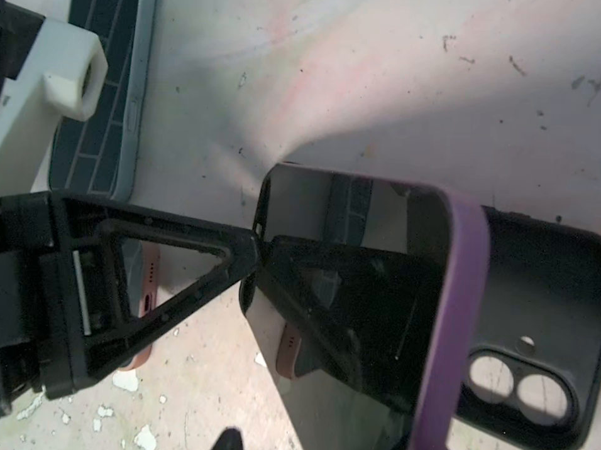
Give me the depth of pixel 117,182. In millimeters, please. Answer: 259 millimeters
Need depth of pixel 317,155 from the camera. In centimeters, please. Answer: 20.5 centimeters
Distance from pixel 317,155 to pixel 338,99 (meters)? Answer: 0.027 meters
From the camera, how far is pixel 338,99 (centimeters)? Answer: 20.1 centimeters
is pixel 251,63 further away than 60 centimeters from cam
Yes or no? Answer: No
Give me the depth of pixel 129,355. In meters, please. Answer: 0.147 meters
